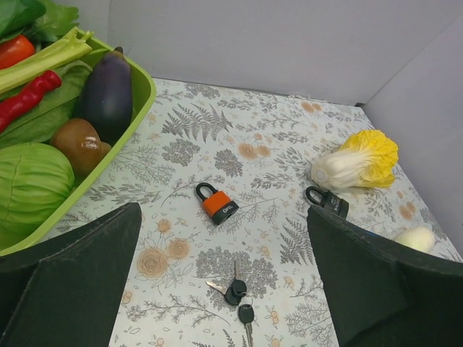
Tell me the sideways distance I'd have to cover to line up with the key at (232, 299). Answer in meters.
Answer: 0.010 meters right or so.
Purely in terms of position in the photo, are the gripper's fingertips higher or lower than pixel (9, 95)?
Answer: In the photo, the gripper's fingertips appear lower than pixel (9, 95).
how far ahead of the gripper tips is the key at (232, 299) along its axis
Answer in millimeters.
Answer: Approx. 35 millimeters.
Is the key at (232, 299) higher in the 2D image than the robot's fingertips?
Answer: No.
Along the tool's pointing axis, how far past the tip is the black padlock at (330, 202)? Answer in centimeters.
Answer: Close to 23.1 centimeters.
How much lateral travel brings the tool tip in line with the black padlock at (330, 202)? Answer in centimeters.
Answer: Something like 20.1 centimeters right.
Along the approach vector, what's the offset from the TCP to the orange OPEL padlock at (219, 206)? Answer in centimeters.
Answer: Still 16.2 centimeters.
